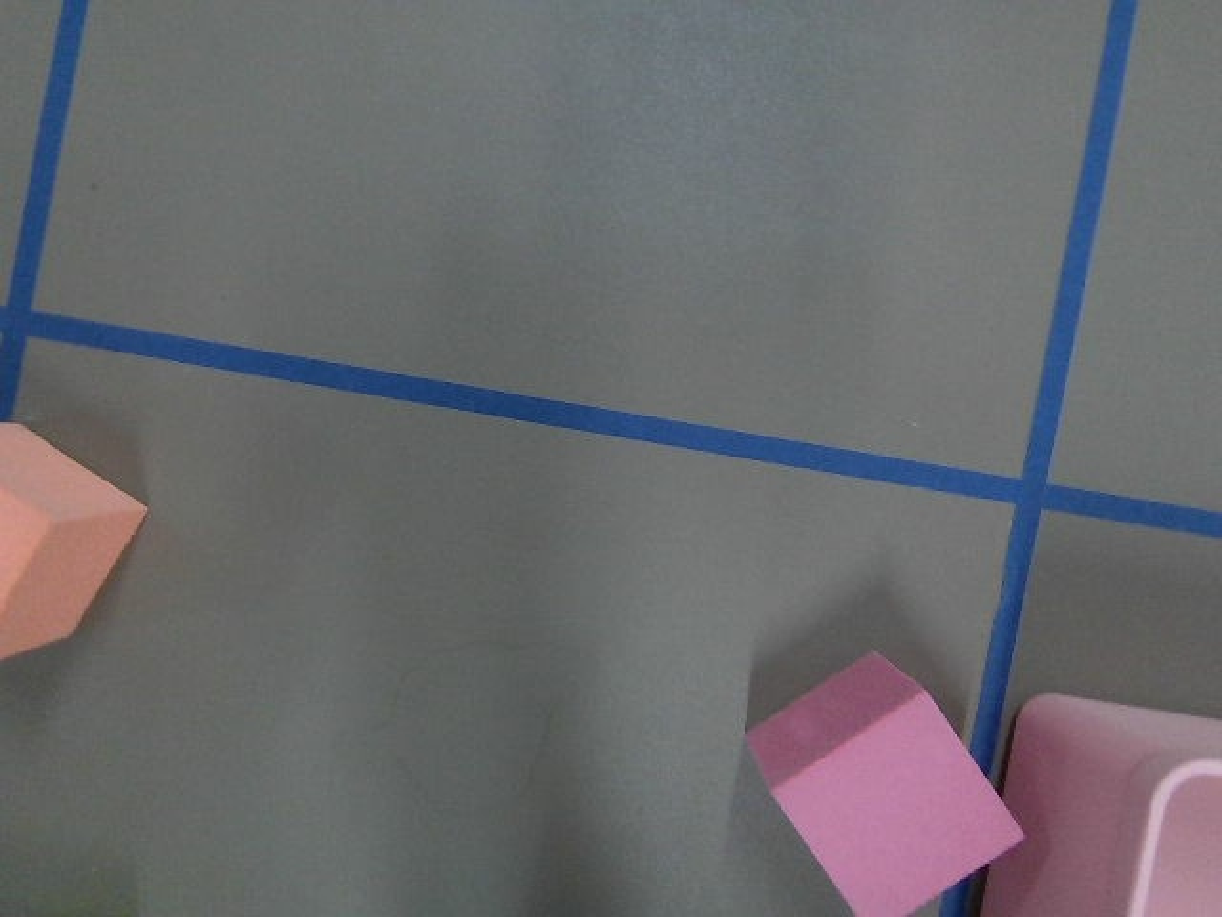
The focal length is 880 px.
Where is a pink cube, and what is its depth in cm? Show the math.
Location: (867, 768)
Endpoints: (805, 839), (957, 737)
Apparent size = √((957 − 805)² + (839 − 737)²) = 183 px
Real size ≈ 5.9 cm
Distance = focal length × real size / apparent size = 880 × 5.9 / 183 = 28.4 cm
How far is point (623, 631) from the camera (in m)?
0.344
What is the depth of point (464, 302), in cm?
34.2
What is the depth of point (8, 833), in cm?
34.7
